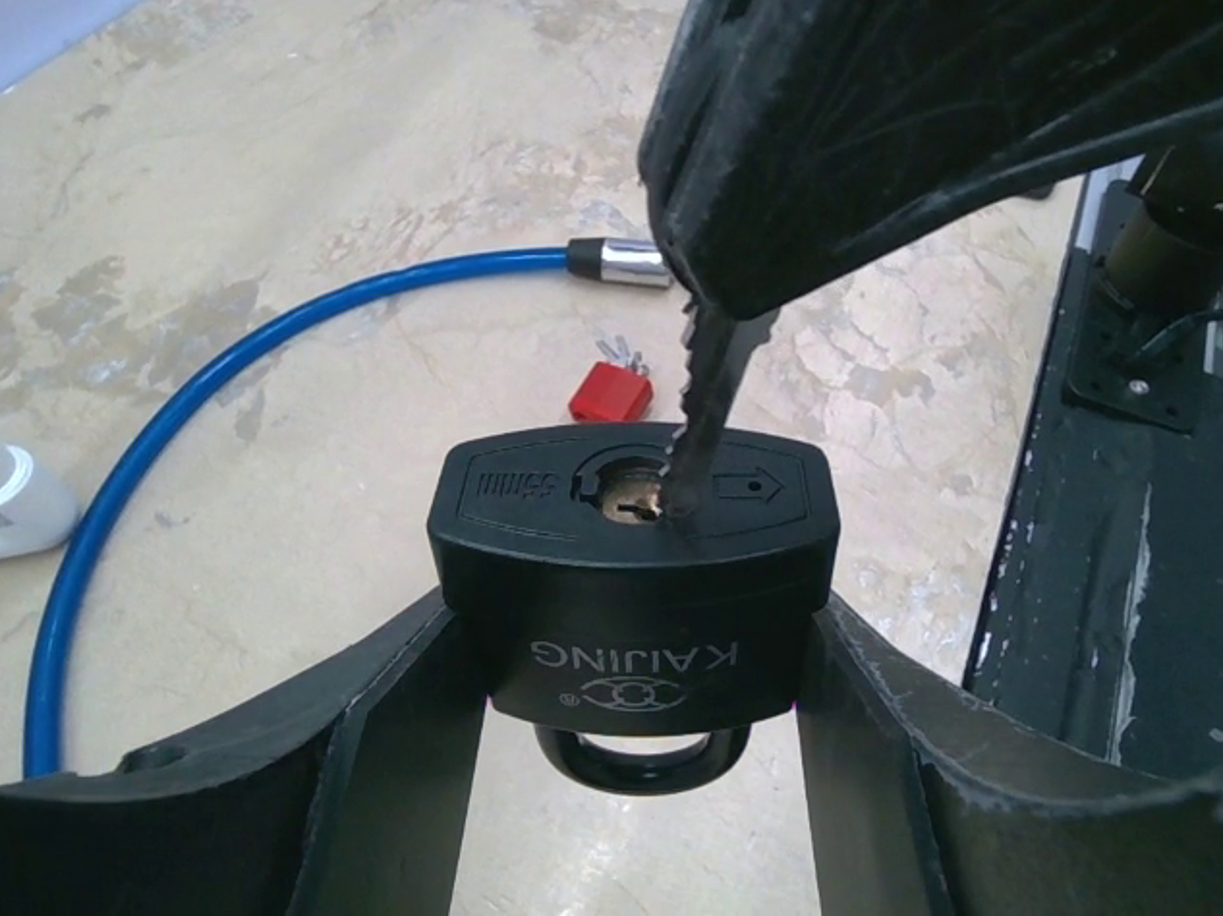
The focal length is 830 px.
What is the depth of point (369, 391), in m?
0.44
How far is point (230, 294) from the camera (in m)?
0.47
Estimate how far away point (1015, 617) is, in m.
0.38
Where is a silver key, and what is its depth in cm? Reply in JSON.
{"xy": [708, 402], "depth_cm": 9.6}
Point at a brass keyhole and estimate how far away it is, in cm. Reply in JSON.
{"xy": [628, 495], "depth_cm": 11.7}
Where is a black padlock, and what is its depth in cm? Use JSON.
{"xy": [628, 571], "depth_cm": 10.6}
